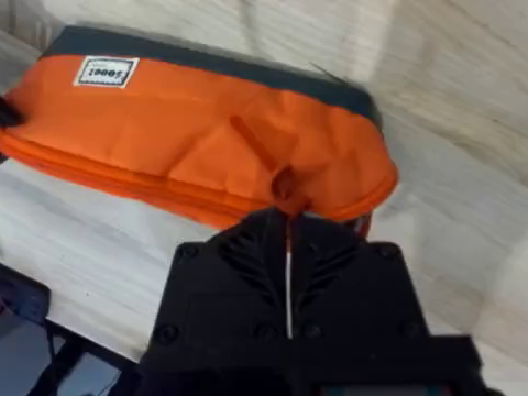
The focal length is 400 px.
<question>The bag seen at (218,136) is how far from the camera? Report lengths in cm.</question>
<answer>Somewhere near 20.6 centimeters.</answer>
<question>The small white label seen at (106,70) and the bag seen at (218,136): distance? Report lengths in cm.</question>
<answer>I get 8.2 centimeters.</answer>
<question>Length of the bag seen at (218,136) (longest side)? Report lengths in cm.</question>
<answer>22.7 centimeters, roughly.</answer>
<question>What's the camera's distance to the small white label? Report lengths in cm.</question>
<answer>Roughly 22.9 centimeters.</answer>
